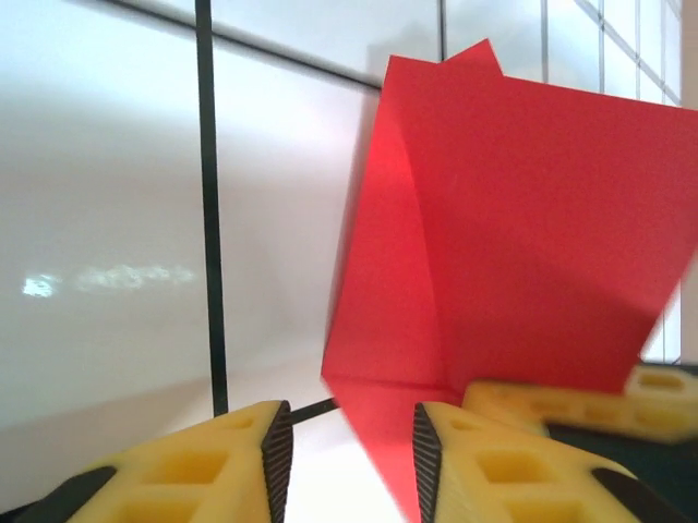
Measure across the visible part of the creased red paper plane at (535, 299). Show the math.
True span ≈ 8.3 cm
Edge pixels: (347, 259), (652, 325)
Span in pixels = sqrt((652 - 347)^2 + (325 - 259)^2) = 312 px
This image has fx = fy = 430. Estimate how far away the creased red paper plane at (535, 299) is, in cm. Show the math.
Distance = focal length * true span / span in pixels = 430 * 8.3 / 312 = 11.4 cm
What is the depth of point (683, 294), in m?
0.524
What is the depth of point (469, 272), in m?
0.133
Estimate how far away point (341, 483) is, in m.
0.134
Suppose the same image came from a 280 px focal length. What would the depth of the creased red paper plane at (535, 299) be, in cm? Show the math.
Distance = focal length * true span / span in pixels = 280 * 8.3 / 312 = 7.4 cm
